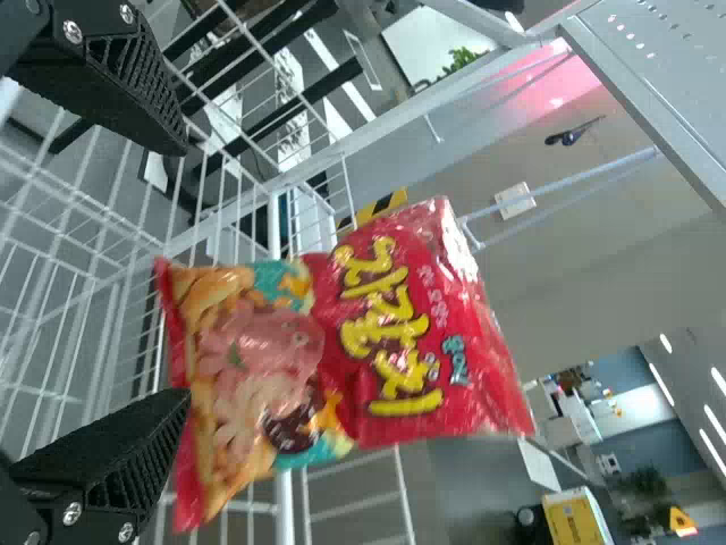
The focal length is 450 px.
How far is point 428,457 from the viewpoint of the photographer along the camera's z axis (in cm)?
105.0

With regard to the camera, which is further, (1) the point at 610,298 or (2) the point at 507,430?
(1) the point at 610,298

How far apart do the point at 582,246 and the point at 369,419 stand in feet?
4.234

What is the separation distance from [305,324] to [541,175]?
1.499 m

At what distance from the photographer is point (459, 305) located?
289 millimetres

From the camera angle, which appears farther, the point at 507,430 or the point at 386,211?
the point at 386,211

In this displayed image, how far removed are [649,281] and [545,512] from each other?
3.338m

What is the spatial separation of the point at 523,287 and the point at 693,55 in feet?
3.722

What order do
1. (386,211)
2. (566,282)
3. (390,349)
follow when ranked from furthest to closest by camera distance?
(386,211), (566,282), (390,349)

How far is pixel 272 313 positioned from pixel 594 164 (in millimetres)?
1502

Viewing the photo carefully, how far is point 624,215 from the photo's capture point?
52.83 inches

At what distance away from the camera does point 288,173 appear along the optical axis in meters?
0.517

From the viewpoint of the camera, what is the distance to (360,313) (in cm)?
27.3

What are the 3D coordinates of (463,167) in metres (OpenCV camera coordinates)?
(0.384, -0.414, 1.803)

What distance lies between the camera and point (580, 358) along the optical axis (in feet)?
6.135

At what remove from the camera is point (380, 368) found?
264mm

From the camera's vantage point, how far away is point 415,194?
187.4 cm

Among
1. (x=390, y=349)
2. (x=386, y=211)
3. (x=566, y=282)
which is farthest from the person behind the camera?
(x=386, y=211)

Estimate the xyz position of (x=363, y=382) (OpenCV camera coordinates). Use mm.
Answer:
(-3, 67, 266)

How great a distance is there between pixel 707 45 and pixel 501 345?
0.267 m

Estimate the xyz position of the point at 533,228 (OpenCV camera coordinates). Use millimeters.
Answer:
(551, -137, 1487)

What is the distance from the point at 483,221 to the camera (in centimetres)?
161.8

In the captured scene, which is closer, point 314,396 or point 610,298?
point 314,396
